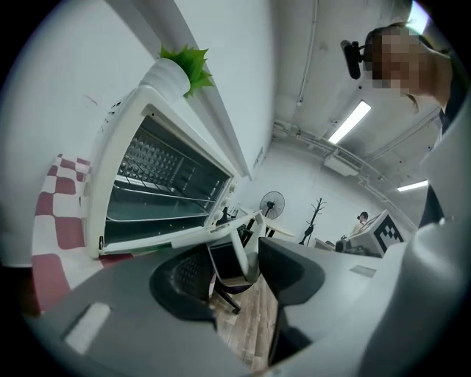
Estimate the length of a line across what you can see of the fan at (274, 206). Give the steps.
Physical size ~ 60.9 cm
Opposite edges: (264, 196), (280, 212)
Size in pixels = sqrt((280 - 264)**2 + (212 - 196)**2) = 23 px
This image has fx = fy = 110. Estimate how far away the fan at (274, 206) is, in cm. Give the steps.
Distance from the camera = focal length * physical size / size in pixels = 110 * 60.9 / 23 = 291.3 cm
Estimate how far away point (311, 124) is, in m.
2.148
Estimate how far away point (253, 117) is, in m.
1.332
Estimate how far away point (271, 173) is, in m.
3.171
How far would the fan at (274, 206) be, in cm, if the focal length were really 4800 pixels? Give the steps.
Distance from the camera = focal length * physical size / size in pixels = 4800 * 60.9 / 23 = 12709.6 cm
